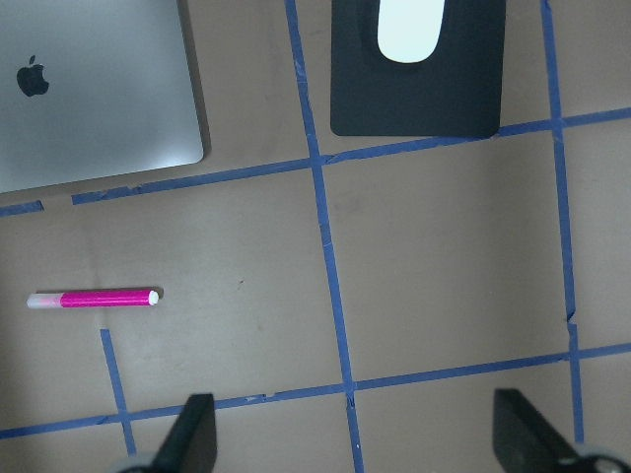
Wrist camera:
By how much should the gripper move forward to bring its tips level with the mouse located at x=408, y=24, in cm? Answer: 28.6 cm
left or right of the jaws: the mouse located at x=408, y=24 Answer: right
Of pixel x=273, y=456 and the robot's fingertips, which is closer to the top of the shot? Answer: the robot's fingertips
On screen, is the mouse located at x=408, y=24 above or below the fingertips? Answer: above
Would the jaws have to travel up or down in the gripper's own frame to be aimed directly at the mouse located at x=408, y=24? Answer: up
